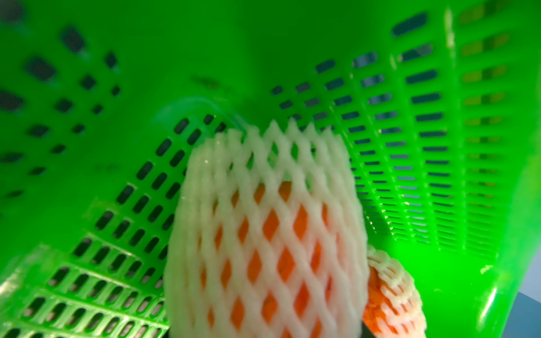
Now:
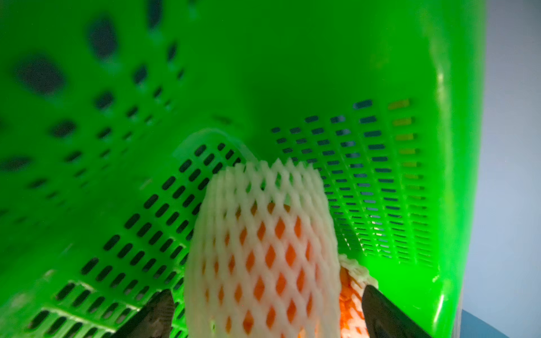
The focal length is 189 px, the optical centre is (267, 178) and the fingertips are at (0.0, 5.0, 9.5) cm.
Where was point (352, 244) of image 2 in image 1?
[379, 228]
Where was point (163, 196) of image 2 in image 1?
[139, 187]
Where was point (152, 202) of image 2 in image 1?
[127, 196]
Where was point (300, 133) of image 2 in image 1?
[310, 91]
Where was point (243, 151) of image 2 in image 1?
[238, 123]
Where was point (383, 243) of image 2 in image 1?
[420, 228]
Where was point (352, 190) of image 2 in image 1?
[382, 165]
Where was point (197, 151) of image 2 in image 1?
[176, 127]
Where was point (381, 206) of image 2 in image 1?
[423, 183]
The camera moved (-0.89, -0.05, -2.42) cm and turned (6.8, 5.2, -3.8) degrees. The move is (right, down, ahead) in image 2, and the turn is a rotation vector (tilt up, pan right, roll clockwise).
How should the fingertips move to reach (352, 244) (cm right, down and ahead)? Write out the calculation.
Same point in image 1: (379, 228)
Lens distortion: small, but non-square pixels can throw off triangulation
Depth ≈ 16.1 cm
Right of the camera ≈ 7.3 cm
Down from the camera ≈ 5.3 cm
From the fingertips = (right, down, depth) − fingertips = (7.3, 5.3, 16.1) − (0.0, 5.0, 9.5) = (7.3, 0.3, 6.6) cm
Between the fingers? no
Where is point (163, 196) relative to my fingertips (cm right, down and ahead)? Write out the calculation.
Same point in image 1: (139, 187)
Lens distortion: small
With the camera's turn undone = (139, 187) rotated by (-6.8, -5.2, 3.8) degrees = (110, 201)
Shift in x = 110 − 163 = -53 px
Pixels from centre = 110 − 267 = -157 px
Depth = (focal length × move right − pixels from centre × move ahead) ÷ shift = (189 × (-0.89) − (-157) × (-2.42)) ÷ (-53) = (-168.21 − 379.94) ÷ (-53) = -548.15 ÷ (-53) = 10.3 cm
Right of the camera = (x − centre x) × depth ÷ focal length = (163 − 267) × 10.3 ÷ 189 = -5.7 cm
Down from the camera = (y − centre y) × depth ÷ focal length = (196 − 178) × 10.3 ÷ 189 = 1.0 cm
From the fingertips = (right, down, depth) − fingertips = (-5.7, 1.0, 10.3) − (0.0, 5.0, 9.5) = (-5.7, -4.0, 0.8) cm
Between the fingers? no
